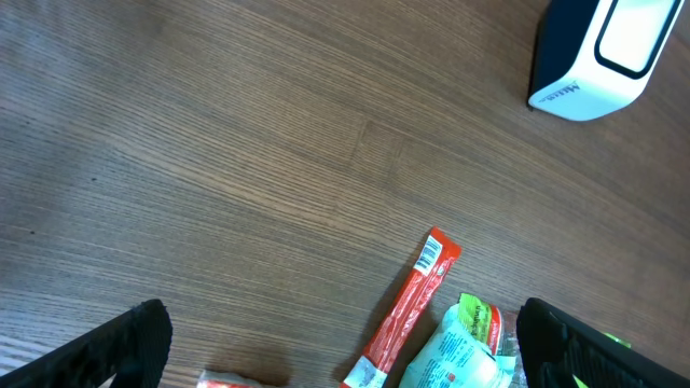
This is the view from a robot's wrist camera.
Along the gripper's forward direction, how far do the fingertips have left to the red stick pack? Give it in m.
0.180 m.
teleop check: sideways distance from claw to the red stick pack? Give it in m.
Right by 0.082 m.
